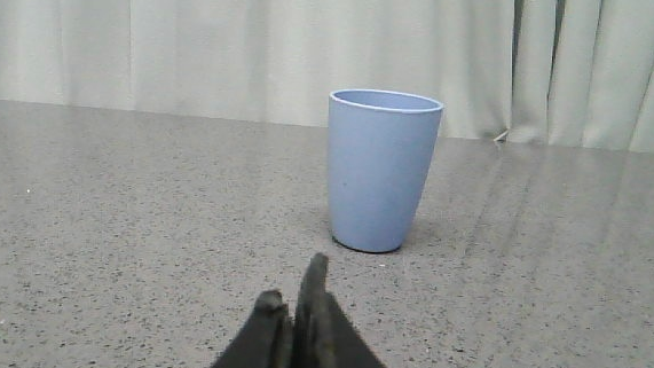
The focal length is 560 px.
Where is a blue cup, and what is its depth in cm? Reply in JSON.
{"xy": [384, 132], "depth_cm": 35.7}
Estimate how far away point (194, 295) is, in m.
0.326
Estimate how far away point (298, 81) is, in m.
0.776
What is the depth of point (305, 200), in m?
0.498
